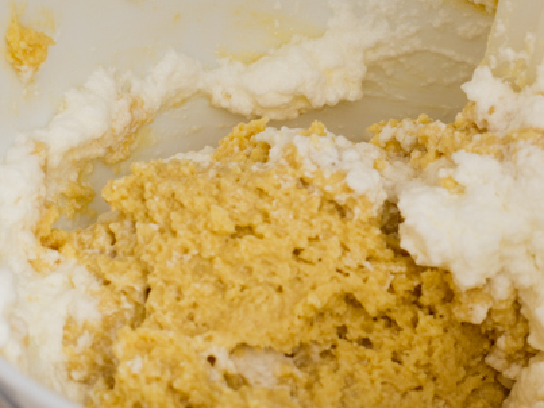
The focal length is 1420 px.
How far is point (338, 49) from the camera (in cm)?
50.3
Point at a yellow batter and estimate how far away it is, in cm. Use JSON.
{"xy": [276, 312], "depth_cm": 41.2}
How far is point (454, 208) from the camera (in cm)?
41.2
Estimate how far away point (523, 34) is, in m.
0.46
